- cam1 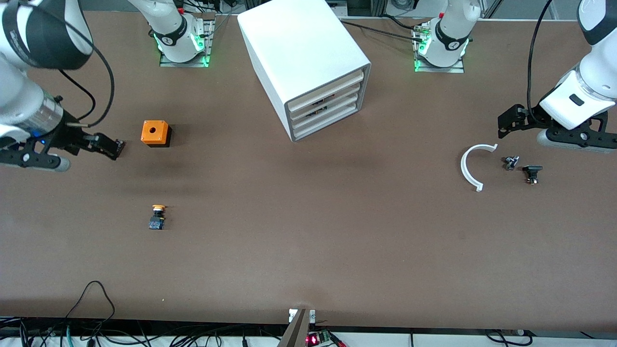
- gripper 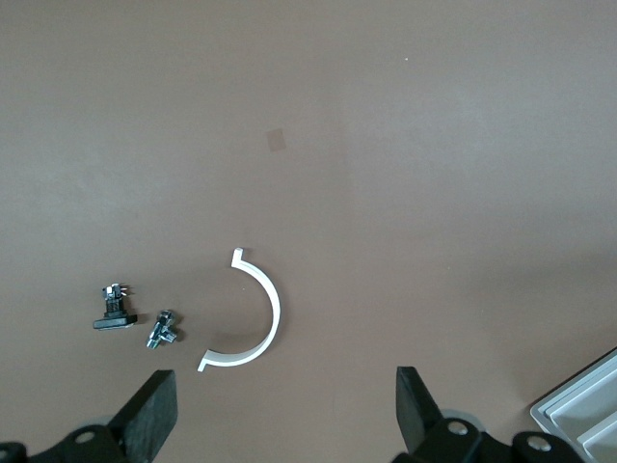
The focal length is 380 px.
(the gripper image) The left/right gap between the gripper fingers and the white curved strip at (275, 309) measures 41 millimeters to the left.
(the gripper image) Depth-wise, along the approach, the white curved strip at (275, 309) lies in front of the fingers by 370 millimeters.
